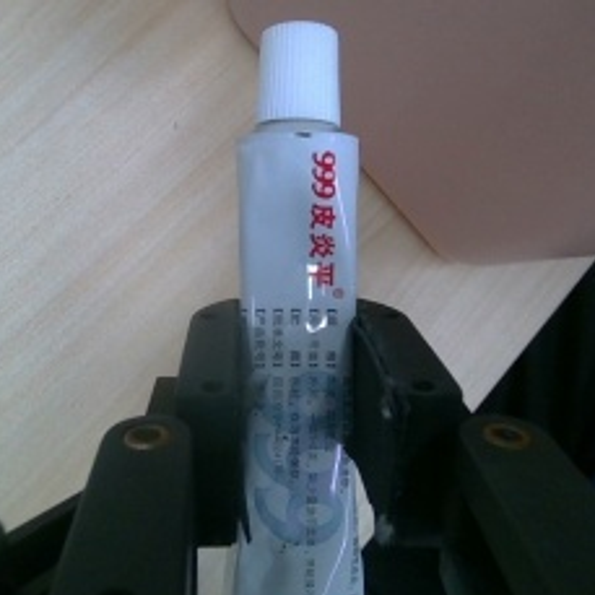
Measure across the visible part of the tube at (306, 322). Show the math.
True span ≈ 1.8 cm
Edges: (245, 322), (352, 322)
Span in pixels = 352 − 245 = 107 px
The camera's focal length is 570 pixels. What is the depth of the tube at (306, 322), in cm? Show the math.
Depth = focal length × true span ÷ span in pixels = 570 × 1.8 ÷ 107 = 9.6 cm
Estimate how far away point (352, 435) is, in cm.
9.6
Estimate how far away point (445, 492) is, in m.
0.077
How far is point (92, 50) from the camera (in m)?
0.192
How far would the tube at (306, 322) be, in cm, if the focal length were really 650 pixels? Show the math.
Depth = focal length × true span ÷ span in pixels = 650 × 1.8 ÷ 107 = 10.9 cm
